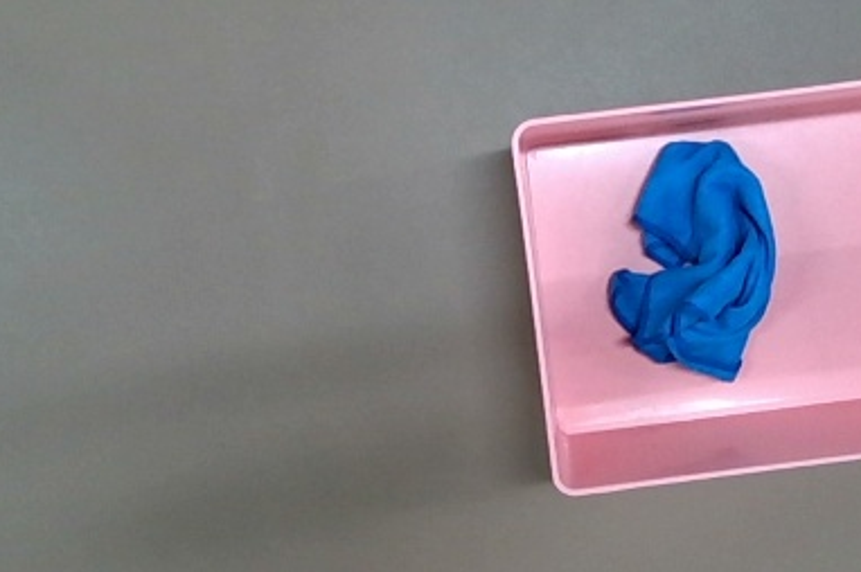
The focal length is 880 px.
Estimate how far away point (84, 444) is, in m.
0.65
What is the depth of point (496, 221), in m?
0.63
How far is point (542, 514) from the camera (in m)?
0.66
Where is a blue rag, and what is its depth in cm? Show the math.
Position in the image: (704, 217)
Endpoints: (643, 235), (772, 281)
Size in the image = sqrt((772 - 643)^2 + (281 - 235)^2) = 137 px
Real size ≈ 9.5 cm
Distance from the camera = focal length * real size / size in the image = 880 * 9.5 / 137 = 61.0 cm
